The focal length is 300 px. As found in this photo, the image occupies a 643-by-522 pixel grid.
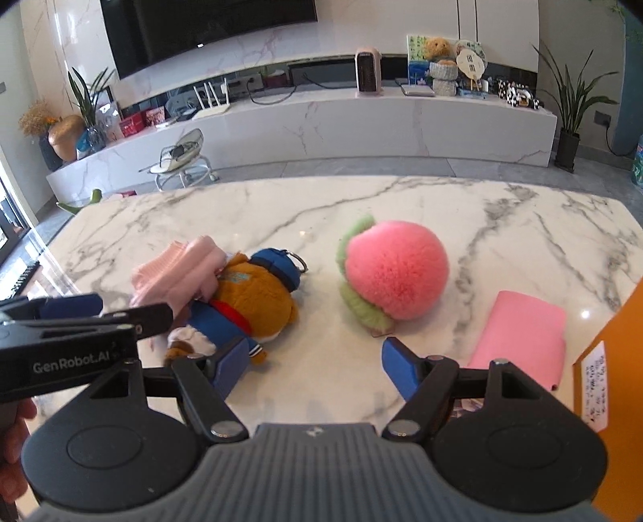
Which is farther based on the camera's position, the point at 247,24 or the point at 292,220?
the point at 247,24

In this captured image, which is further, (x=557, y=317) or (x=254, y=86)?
(x=254, y=86)

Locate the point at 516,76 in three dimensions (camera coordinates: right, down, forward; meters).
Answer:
(1.093, -1.065, 1.116)

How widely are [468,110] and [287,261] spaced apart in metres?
1.361

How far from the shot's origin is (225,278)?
0.759 feet

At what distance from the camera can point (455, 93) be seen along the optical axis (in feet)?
3.821

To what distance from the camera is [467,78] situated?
3.679ft

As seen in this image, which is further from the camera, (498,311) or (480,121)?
(480,121)

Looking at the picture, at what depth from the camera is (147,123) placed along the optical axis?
1.578 meters

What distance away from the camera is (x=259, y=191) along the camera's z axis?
440 millimetres

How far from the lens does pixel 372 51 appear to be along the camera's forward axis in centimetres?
104.2

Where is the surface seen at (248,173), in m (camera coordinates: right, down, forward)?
(-0.347, -0.487, 1.437)

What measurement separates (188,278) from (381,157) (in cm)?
137.1

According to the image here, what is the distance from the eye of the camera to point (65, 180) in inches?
66.34

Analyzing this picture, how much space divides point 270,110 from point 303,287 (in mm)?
1265

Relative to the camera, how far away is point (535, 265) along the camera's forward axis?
0.268 meters

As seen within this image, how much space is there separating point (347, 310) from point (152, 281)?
0.539ft

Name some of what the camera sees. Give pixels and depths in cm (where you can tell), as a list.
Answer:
- orange box (619, 378)
- plush bear (245, 305): 21.9 cm
- peach plush (396, 277): 20.9 cm
- pink wallet (523, 337): 19.3 cm
- table (281, 213): 38.8 cm
